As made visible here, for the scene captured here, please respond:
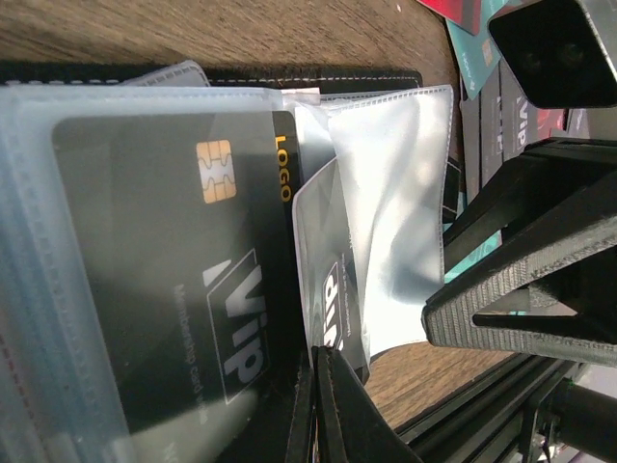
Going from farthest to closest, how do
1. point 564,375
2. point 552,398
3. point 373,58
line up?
1. point 564,375
2. point 552,398
3. point 373,58

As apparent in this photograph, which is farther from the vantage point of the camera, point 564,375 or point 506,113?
point 564,375

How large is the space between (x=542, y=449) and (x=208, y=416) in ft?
1.384

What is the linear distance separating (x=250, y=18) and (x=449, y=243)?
0.343 feet

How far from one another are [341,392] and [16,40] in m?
0.081

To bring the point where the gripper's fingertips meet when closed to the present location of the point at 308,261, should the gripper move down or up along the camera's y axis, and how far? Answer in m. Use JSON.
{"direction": "up", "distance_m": 0.028}

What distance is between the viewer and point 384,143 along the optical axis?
0.122 meters

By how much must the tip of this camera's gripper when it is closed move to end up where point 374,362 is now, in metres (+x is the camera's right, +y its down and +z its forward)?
(0.025, 0.017, 0.058)

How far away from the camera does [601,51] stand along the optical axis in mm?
114

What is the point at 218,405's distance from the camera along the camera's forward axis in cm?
7.5

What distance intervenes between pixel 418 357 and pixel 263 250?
12.7 cm

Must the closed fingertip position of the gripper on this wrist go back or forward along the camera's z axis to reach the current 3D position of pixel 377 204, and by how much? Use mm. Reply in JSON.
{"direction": "forward", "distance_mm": 34}

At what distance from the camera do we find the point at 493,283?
4.62 inches

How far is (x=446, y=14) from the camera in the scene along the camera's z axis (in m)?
0.151

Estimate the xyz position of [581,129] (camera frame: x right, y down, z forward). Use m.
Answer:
(0.245, -0.096, 0.340)

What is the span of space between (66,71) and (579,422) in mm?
481

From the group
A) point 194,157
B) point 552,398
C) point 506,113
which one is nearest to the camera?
point 194,157

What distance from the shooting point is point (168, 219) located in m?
0.062

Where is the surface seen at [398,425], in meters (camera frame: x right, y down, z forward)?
(0.040, 0.089, 0.175)

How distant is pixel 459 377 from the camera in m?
0.222

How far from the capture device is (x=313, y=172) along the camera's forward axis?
0.100m

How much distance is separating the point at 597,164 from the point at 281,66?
111mm

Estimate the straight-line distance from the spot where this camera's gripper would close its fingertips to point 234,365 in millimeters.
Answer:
25

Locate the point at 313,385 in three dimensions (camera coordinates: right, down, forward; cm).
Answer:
(0.0, 3.1, 7.7)

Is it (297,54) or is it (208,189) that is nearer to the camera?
(208,189)

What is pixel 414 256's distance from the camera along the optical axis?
0.141 m

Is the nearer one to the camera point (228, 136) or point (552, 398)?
point (228, 136)
